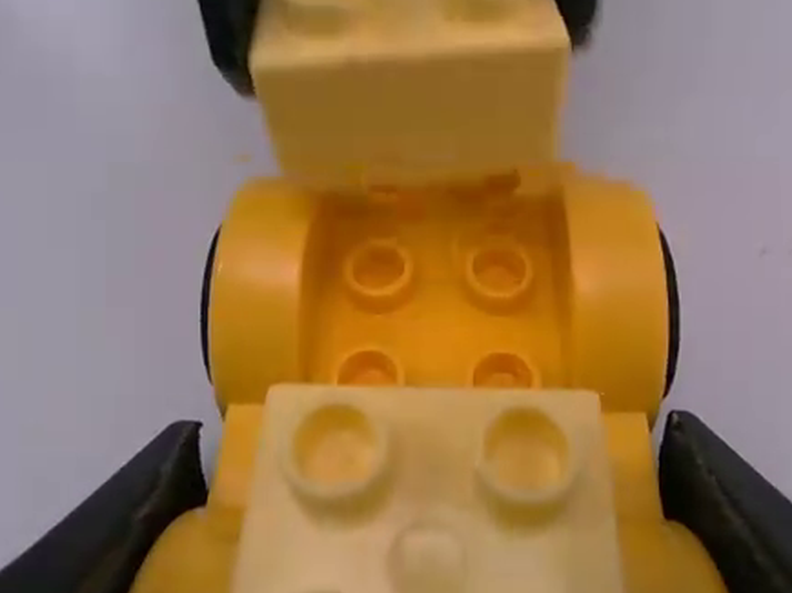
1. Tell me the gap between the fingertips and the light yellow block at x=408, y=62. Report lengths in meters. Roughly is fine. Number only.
0.05
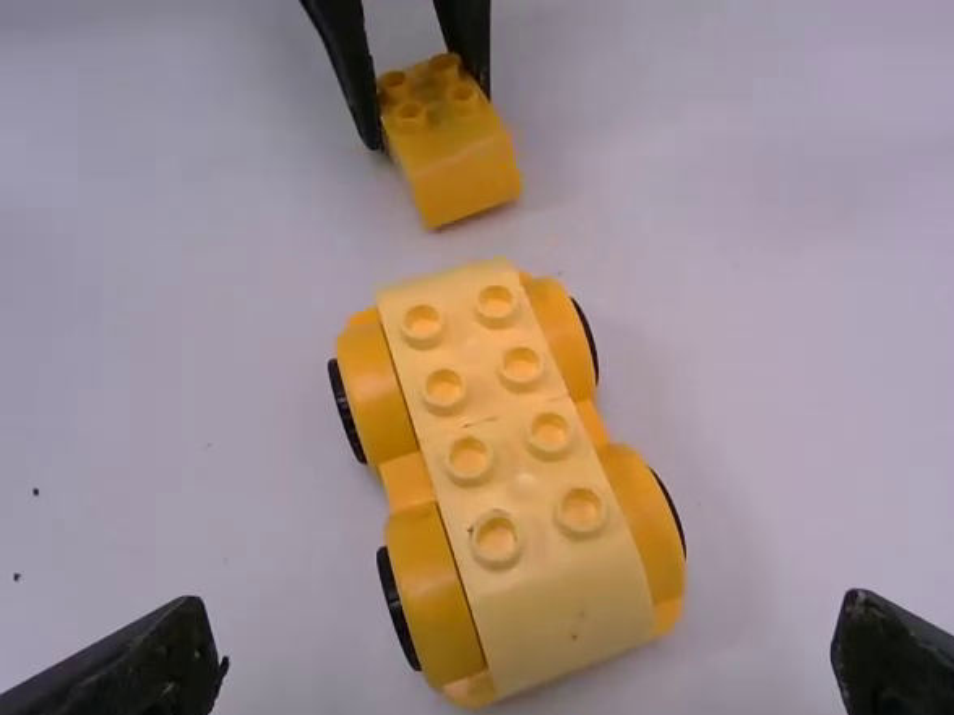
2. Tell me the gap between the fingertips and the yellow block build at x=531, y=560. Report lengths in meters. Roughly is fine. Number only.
0.02
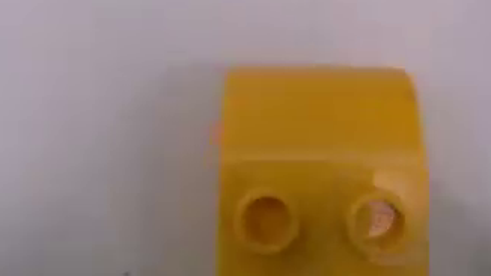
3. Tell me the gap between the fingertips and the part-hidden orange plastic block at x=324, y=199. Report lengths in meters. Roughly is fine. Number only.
0.02
